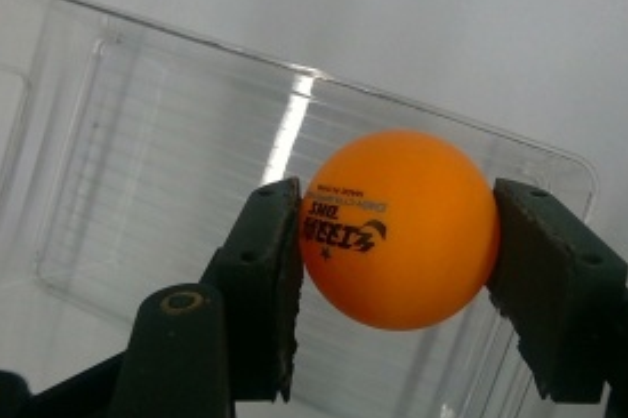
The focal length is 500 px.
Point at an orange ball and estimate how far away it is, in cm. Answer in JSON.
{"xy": [398, 215], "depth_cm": 7.5}
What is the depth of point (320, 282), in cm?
8.2
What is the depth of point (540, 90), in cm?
23.2
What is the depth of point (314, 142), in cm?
25.4
